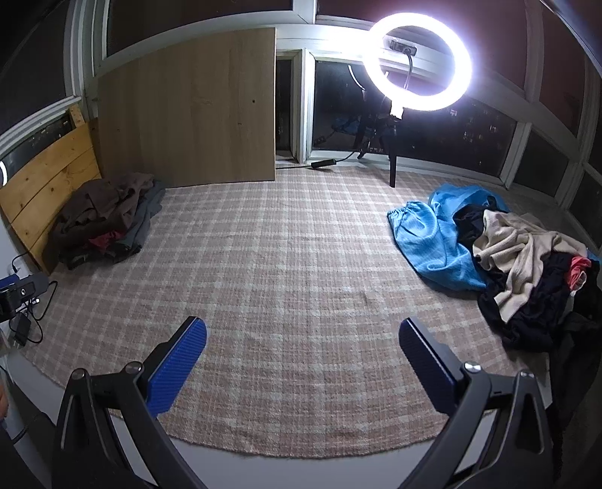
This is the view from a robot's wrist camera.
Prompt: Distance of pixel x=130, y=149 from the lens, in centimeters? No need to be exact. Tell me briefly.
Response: Depth: 47 cm.

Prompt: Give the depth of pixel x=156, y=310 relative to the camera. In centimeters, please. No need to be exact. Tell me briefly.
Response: Roughly 29 cm from the viewpoint.

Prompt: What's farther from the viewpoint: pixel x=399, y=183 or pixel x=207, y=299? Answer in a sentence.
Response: Pixel x=399, y=183 is the farther one.

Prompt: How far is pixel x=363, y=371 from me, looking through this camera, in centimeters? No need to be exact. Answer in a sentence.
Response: The camera is 25 cm from pixel x=363, y=371.

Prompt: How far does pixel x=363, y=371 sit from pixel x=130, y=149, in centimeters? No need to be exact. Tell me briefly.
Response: Best guess: 73 cm.

